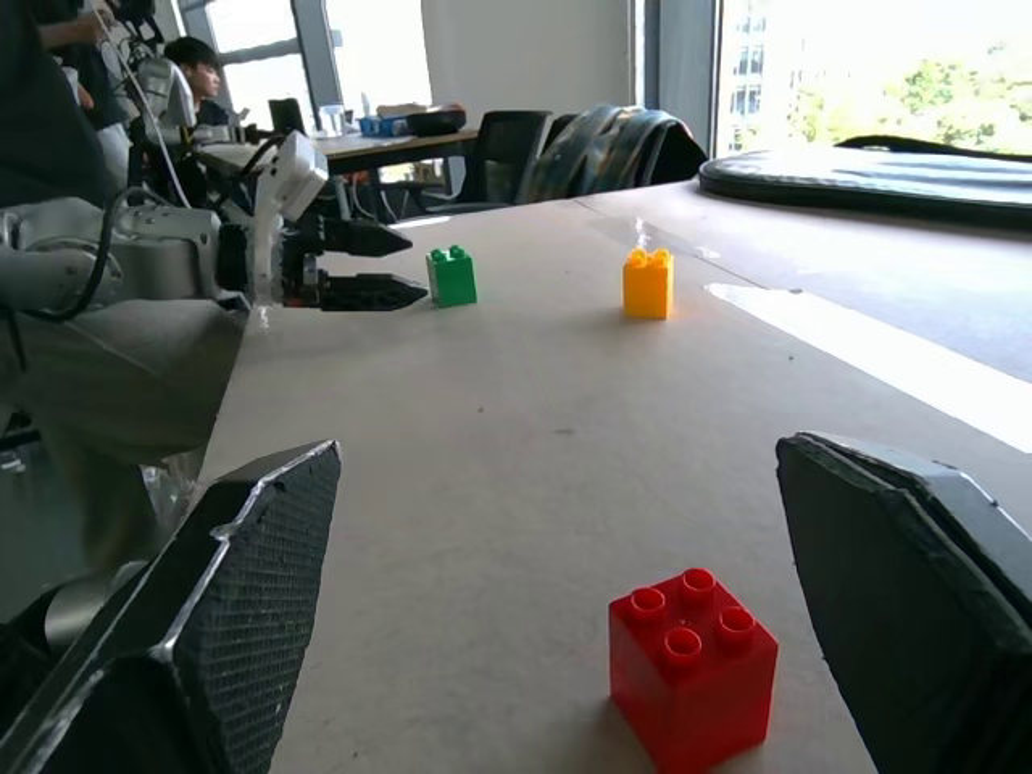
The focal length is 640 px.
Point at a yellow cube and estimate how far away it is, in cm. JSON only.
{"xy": [647, 270], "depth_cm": 41.3}
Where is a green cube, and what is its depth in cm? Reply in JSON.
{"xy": [453, 289], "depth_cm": 48.9}
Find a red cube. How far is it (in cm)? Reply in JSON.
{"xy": [694, 660], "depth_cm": 14.5}
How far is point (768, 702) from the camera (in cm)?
15.7
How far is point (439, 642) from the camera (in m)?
0.21
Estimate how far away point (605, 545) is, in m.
0.24
